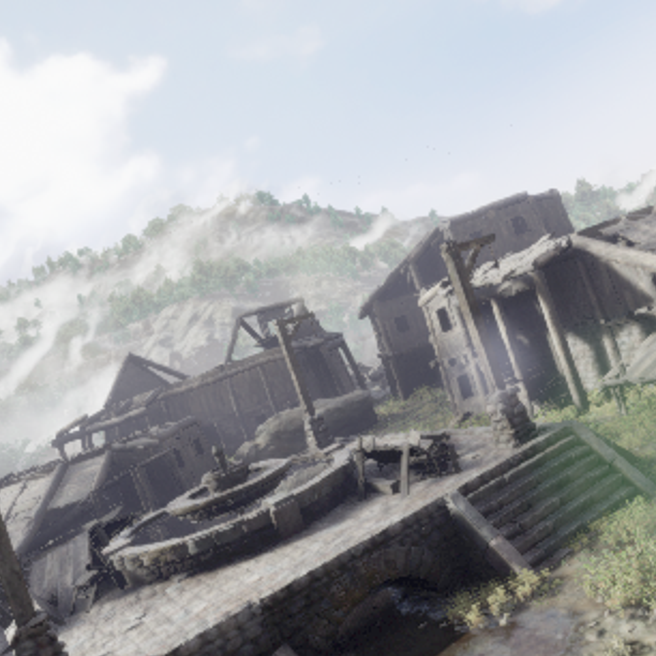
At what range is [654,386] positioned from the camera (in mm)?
20897

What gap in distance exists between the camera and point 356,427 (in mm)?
35288

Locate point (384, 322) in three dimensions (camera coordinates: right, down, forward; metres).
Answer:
(3.48, -0.27, 39.95)

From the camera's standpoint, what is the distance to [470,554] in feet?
42.5

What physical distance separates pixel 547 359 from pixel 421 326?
571 inches

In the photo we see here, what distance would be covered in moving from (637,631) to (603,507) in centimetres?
431

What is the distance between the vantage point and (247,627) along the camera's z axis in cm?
1104

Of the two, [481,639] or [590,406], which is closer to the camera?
[481,639]

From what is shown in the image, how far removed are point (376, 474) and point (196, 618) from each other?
6640 mm

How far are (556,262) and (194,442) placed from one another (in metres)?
21.6

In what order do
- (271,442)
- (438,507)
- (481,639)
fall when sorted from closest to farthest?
(481,639)
(438,507)
(271,442)

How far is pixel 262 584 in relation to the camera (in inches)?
482

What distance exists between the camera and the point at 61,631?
1405 centimetres

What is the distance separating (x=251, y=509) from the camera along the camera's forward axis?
16279mm

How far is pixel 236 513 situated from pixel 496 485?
6.23 m

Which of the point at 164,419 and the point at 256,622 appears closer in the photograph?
the point at 256,622

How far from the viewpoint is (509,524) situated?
12.9 meters

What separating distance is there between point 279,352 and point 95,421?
47.6 ft

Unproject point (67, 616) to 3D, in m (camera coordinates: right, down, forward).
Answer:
(-5.33, 6.01, 14.96)

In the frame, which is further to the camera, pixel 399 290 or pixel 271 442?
pixel 399 290

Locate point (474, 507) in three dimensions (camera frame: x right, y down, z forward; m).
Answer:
(2.91, 3.50, 13.20)

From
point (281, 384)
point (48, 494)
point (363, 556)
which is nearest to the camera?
point (363, 556)

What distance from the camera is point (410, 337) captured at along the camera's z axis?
39912 millimetres
